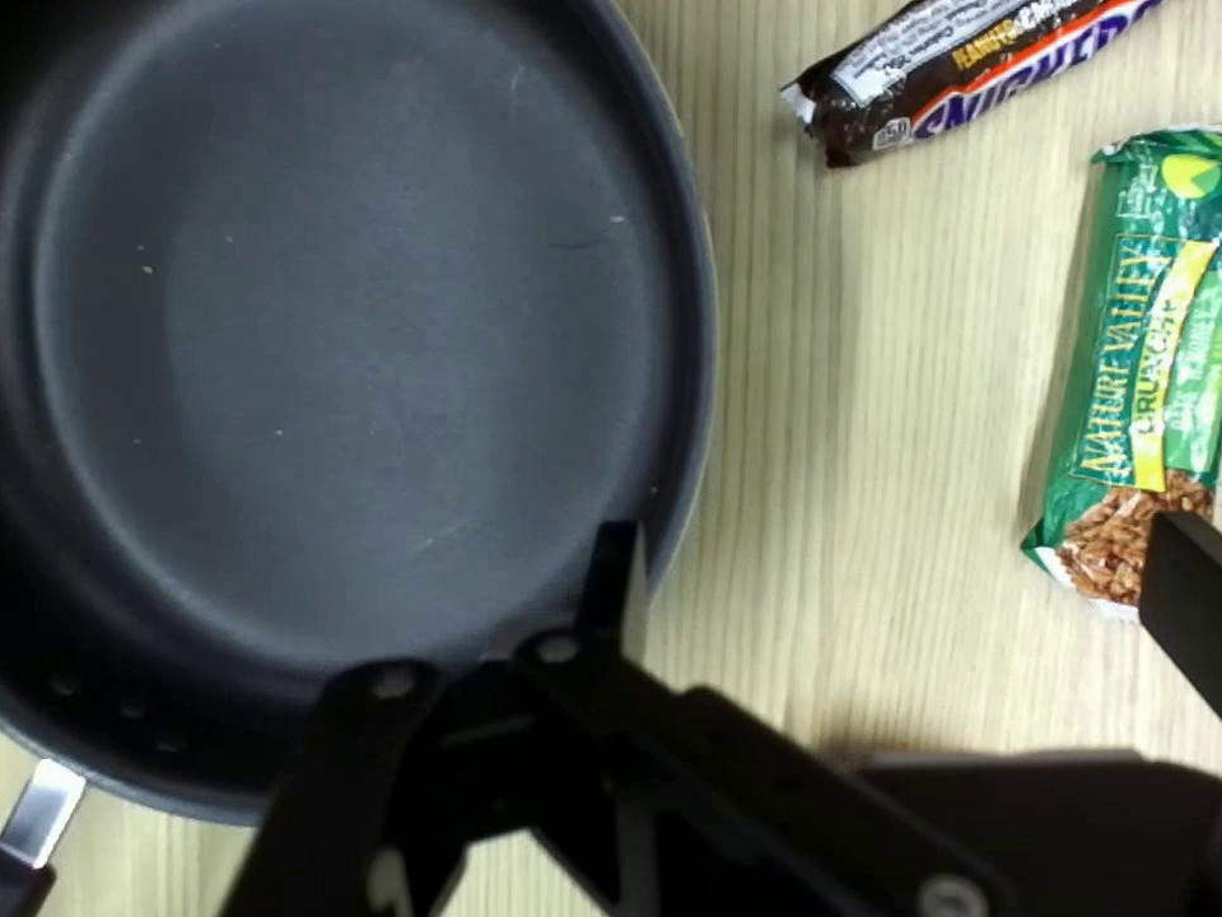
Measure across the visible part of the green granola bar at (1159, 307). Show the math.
Physical size ≈ 12.8 cm
Edge pixels: (1081, 592), (1210, 126)
Apparent size = √((1210 - 1081)² + (592 - 126)²) = 484 px
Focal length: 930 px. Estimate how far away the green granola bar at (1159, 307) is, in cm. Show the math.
Distance = focal length × physical size / apparent size = 930 × 12.8 / 484 = 24.6 cm
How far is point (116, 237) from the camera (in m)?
0.314
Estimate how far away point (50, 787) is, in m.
0.280
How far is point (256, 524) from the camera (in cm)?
32.0
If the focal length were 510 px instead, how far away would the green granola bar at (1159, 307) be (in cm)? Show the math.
Distance = focal length × physical size / apparent size = 510 × 12.8 / 484 = 13.5 cm
